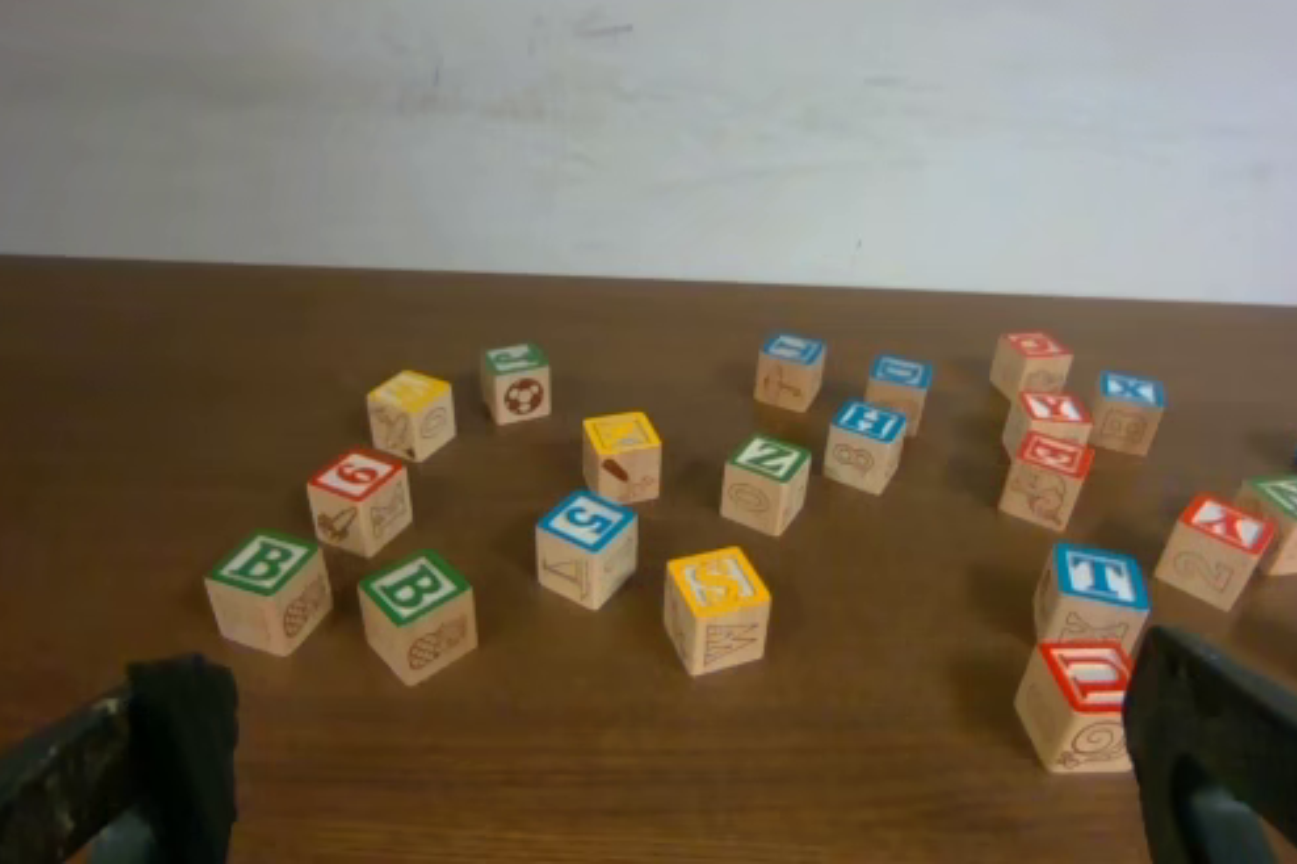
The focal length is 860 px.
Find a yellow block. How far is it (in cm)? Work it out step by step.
Pixel: (715, 576)
Endpoints: (680, 591), (753, 573)
Apparent size = √((753 − 680)² + (591 − 573)²) = 75 px
Real size ≈ 2.8 cm
Distance from the camera = focal length × real size / apparent size = 860 × 2.8 / 75 = 32.1 cm
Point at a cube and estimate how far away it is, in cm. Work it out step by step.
Pixel: (418, 597)
Endpoints: (368, 642), (472, 590)
Apparent size = √((472 − 368)² + (642 − 590)²) = 116 px
Real size ≈ 4.2 cm
Distance from the camera = focal length × real size / apparent size = 860 × 4.2 / 116 = 31.1 cm
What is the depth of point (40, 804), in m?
0.064
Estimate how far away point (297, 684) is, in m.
0.300
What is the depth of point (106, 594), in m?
0.335
